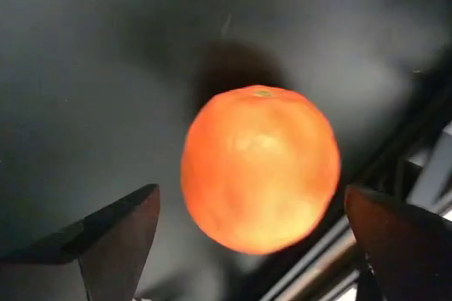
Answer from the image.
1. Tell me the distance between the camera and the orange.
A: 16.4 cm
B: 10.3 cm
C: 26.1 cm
B: 10.3 cm
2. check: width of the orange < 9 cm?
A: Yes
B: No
A: Yes
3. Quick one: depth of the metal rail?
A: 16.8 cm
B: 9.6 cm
A: 16.8 cm
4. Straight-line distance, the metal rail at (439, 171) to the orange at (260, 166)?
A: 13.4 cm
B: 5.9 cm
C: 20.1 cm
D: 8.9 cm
A: 13.4 cm
